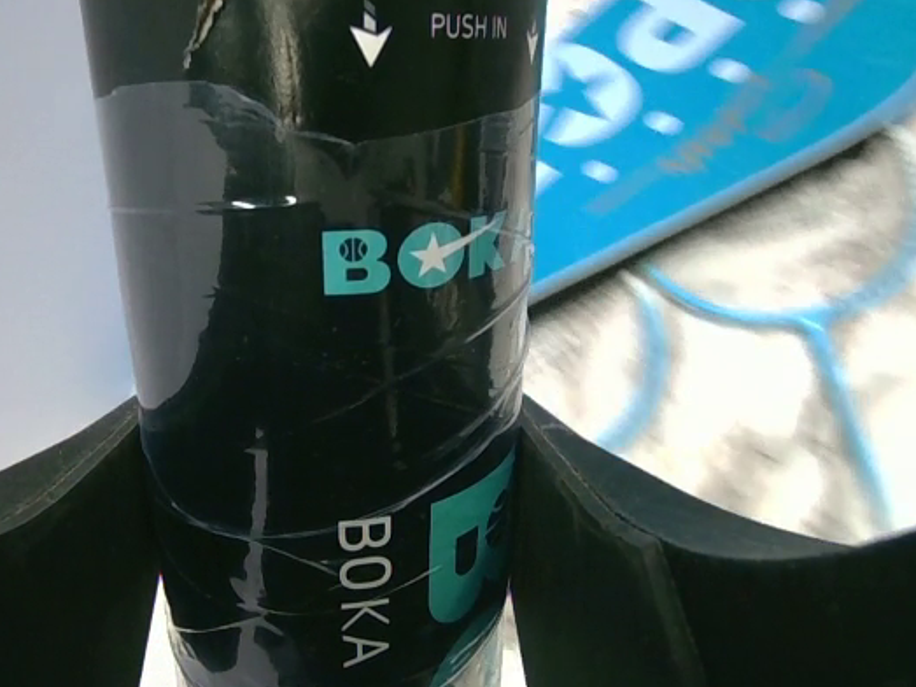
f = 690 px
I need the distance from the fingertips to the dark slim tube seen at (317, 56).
Roughly 8.9 centimetres
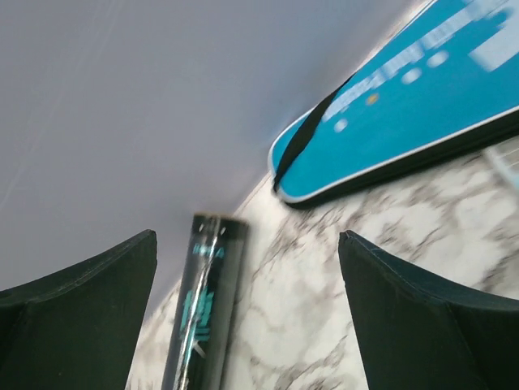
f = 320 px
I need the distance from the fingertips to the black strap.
Roughly 22.7 centimetres
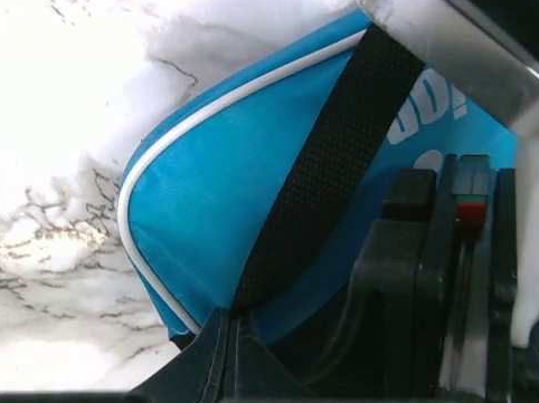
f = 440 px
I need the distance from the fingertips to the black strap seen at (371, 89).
Roughly 8.2 centimetres
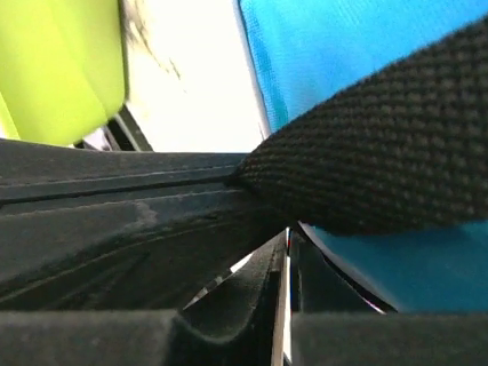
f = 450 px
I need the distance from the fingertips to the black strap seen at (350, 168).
Roughly 7.5 centimetres
